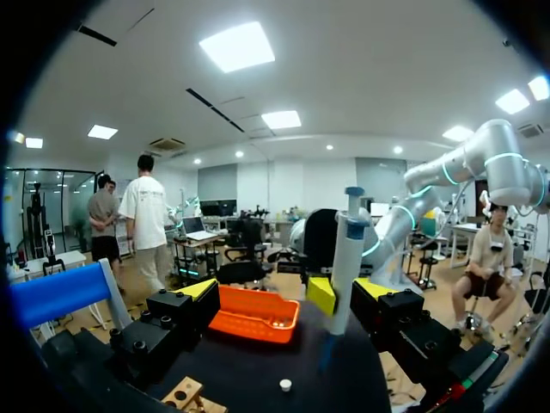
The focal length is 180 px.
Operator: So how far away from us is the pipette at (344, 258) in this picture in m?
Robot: 0.15m
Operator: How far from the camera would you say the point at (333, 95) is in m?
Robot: 2.08m
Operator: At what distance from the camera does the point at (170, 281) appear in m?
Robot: 2.27m
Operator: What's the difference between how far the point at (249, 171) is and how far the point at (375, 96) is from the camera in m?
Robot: 3.70m
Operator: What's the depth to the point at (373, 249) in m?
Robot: 0.38m
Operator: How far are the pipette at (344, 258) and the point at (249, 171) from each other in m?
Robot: 5.77m
